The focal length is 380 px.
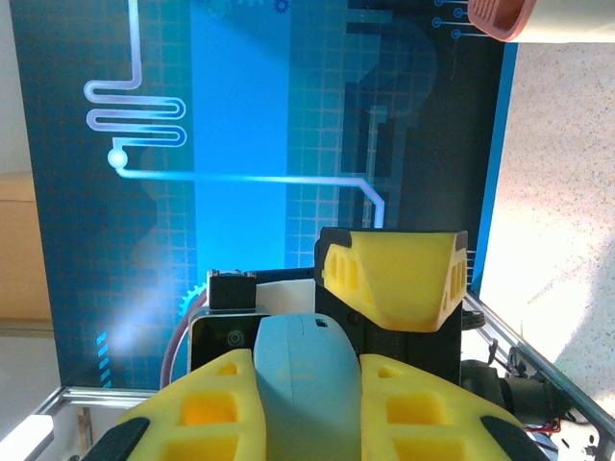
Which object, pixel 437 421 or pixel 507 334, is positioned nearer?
pixel 437 421

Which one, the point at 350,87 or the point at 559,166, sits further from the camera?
the point at 350,87

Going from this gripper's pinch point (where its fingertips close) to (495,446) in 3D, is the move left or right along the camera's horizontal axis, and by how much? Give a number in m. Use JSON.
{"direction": "right", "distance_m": 0.027}

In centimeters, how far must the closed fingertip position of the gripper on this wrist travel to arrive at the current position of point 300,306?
10.4

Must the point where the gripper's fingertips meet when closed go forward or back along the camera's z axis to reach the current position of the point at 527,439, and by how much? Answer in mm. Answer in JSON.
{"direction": "back", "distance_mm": 37}

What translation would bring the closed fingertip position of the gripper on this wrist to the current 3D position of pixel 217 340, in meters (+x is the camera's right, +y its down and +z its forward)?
(-0.043, 0.014, 0.079)

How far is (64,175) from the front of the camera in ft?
2.56

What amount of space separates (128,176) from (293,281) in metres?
0.70

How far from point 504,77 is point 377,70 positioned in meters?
0.24

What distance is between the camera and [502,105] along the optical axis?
0.72 metres

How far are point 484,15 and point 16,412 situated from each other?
6.239 ft

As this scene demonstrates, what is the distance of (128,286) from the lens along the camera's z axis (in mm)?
837

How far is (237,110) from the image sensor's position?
752 mm

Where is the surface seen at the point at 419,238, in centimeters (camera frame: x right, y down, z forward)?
(3.5, 0.1, 11.9)

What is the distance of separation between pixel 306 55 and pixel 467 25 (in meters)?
0.32

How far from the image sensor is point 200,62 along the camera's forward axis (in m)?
0.73

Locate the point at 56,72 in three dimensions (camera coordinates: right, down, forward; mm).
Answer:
(-499, -320, 734)

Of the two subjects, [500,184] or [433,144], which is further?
[433,144]

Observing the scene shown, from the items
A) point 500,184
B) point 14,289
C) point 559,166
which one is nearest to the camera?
point 559,166

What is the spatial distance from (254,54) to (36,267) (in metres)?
1.20

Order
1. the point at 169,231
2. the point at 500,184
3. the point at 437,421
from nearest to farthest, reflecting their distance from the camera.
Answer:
the point at 437,421, the point at 500,184, the point at 169,231

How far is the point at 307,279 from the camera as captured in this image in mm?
207

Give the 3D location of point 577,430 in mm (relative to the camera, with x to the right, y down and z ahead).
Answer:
(334, 245, 464)

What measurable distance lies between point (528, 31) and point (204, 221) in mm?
661

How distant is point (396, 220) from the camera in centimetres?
80.0

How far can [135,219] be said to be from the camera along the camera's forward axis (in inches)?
31.56

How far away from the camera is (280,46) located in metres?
0.73
